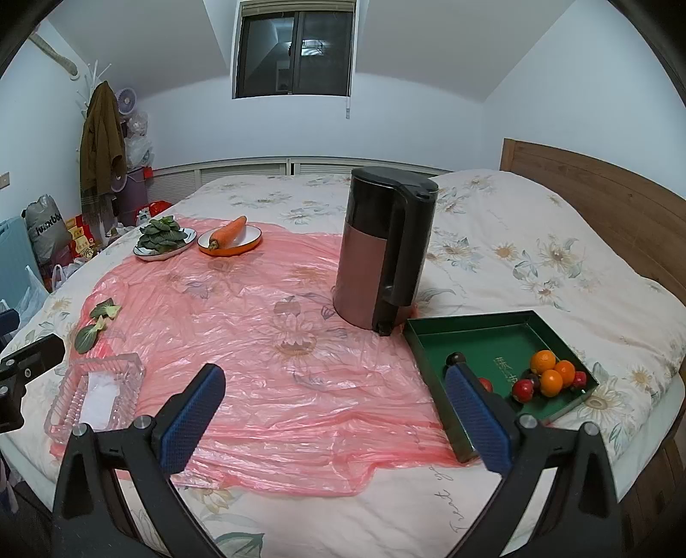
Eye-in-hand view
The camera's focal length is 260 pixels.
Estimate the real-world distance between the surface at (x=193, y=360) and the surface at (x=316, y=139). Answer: roughly 195.5 centimetres
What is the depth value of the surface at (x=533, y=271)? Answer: Roughly 58.6 centimetres from the viewpoint.
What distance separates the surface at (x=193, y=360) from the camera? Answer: I'd estimate 30.6 centimetres.
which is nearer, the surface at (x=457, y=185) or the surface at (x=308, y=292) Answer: The closer one is the surface at (x=308, y=292).
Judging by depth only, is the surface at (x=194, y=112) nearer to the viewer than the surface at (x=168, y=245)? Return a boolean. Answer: false
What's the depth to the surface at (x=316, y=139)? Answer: Around 181.5 centimetres.
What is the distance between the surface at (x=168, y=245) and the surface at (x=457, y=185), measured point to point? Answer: Best guess: 116.8 centimetres.
